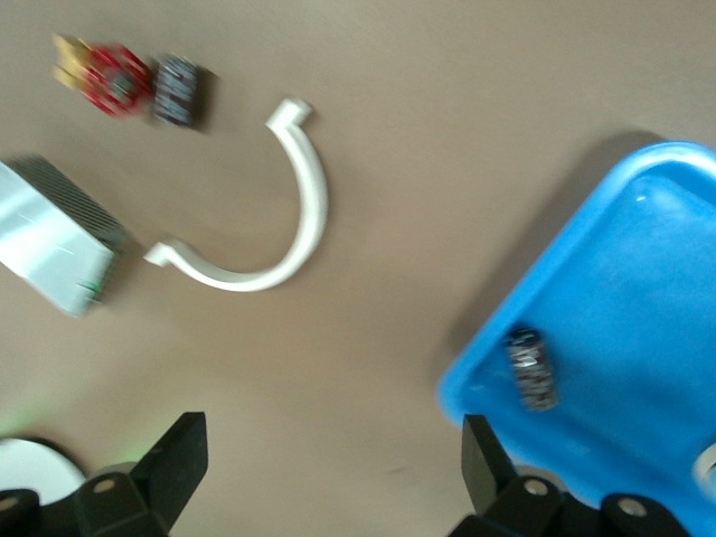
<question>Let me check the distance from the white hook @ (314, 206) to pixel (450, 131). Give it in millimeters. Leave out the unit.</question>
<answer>114</answer>
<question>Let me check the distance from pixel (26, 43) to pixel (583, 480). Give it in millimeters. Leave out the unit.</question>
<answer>601</answer>
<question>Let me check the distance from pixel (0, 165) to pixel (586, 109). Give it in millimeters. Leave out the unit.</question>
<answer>470</answer>
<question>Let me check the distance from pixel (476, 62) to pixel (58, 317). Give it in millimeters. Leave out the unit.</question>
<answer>490</answer>
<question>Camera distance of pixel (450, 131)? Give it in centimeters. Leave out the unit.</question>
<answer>31.0</answer>
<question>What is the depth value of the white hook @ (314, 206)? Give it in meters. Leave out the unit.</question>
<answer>0.333</answer>
